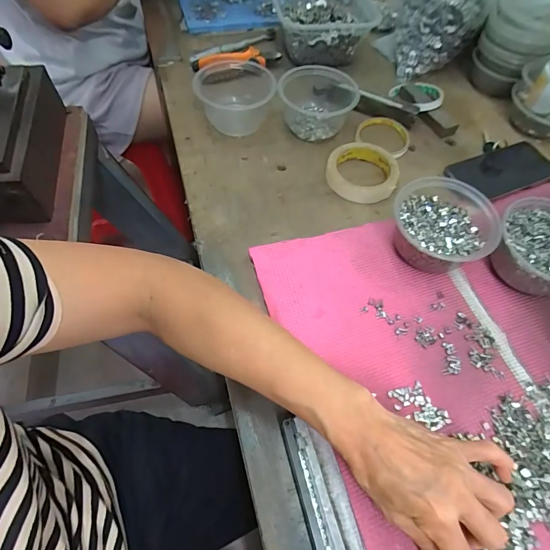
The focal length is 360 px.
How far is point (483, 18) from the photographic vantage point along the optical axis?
59.6 centimetres

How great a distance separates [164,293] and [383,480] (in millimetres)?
220

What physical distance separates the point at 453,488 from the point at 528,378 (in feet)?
0.605

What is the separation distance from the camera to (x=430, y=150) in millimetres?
563

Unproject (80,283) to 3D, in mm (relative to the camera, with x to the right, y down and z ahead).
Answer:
(-137, 6, 257)

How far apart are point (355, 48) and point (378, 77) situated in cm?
8.7

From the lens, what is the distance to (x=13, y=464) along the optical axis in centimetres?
22.8

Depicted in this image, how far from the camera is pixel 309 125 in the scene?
0.552m

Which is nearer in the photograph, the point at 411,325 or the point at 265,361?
the point at 265,361

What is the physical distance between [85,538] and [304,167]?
49.0 centimetres

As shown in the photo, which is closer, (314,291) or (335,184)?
(314,291)

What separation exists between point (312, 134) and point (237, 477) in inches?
19.69

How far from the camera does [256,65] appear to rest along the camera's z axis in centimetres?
58.3

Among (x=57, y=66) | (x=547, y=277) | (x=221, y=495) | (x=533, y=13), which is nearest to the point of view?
(x=547, y=277)

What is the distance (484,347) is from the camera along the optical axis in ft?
1.237

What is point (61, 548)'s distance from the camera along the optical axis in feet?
0.959

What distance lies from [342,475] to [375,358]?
0.379 feet

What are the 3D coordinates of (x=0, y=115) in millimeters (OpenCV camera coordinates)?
(-350, -204, 475)

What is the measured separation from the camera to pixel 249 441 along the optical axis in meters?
0.336

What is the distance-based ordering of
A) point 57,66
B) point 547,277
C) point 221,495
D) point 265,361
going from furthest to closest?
point 57,66 → point 221,495 → point 547,277 → point 265,361

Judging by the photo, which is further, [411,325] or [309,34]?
[309,34]

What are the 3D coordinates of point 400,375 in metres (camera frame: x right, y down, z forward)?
(0.127, 0.102, 0.361)

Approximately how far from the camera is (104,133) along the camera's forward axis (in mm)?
825
